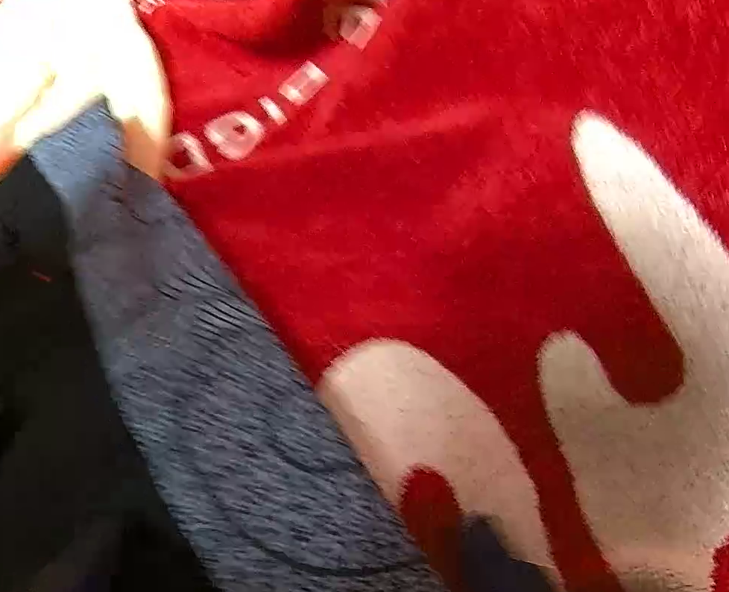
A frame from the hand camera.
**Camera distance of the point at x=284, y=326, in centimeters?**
Approximately 14.2 centimeters.

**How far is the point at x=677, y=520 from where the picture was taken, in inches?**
Approximately 3.4 inches.

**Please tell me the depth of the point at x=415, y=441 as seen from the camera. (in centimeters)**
Approximately 11.9 centimeters.

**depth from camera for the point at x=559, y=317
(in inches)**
Approximately 4.8 inches.

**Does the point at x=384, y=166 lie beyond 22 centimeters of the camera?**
No.

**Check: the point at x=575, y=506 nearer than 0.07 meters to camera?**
No.

